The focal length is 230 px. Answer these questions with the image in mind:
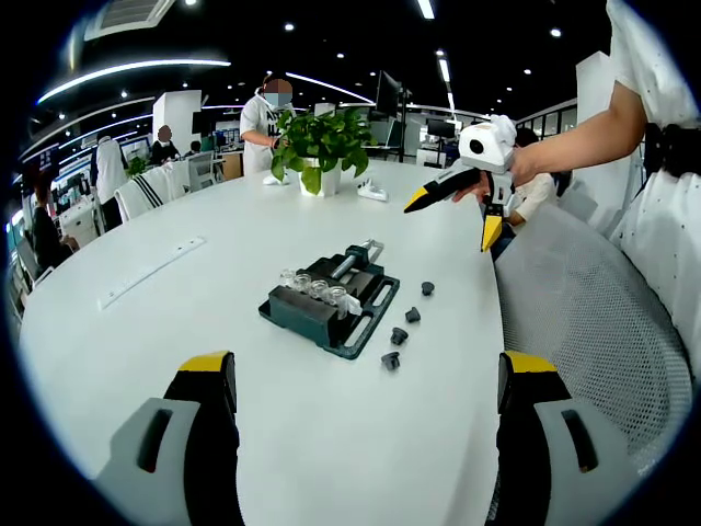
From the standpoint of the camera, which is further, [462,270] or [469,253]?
[469,253]

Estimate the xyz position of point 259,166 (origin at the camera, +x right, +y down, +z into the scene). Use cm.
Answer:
(-70.3, -62.2, 139.1)

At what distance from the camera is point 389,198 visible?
76.2cm

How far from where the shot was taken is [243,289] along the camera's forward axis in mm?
305

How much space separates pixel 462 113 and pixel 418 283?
616.4 cm

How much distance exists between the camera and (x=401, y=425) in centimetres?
15.7

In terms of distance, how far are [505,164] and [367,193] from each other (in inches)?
19.64

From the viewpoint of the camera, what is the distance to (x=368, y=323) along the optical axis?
0.850ft

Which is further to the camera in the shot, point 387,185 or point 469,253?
point 387,185

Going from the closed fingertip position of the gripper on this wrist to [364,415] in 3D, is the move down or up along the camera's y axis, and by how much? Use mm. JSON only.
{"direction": "down", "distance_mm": 79}

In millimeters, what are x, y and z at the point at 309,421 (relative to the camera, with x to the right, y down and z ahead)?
(-44, 140, 156)

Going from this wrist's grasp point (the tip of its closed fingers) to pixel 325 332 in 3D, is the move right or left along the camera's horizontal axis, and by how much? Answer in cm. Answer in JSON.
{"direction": "left", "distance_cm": 3.8}

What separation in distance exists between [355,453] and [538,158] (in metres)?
0.450

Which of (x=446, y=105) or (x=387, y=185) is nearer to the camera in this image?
(x=387, y=185)

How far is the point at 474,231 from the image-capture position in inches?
21.77

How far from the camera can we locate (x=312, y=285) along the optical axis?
244 mm

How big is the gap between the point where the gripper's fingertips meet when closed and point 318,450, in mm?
104

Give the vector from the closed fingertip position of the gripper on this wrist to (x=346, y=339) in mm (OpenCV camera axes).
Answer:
(-20, 32, 125)

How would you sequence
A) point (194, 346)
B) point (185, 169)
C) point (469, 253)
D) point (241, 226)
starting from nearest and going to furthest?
point (194, 346)
point (469, 253)
point (241, 226)
point (185, 169)

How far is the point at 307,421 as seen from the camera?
0.513ft

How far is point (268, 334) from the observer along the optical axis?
0.240 meters

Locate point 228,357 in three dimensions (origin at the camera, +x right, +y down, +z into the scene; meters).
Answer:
(-0.062, 0.047, 0.088)

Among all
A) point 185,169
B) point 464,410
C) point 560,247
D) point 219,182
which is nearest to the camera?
point 464,410

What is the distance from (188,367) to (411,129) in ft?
19.443

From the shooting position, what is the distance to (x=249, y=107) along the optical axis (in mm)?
1163

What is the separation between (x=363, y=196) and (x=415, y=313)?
554 mm

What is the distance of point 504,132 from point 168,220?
2.915 ft
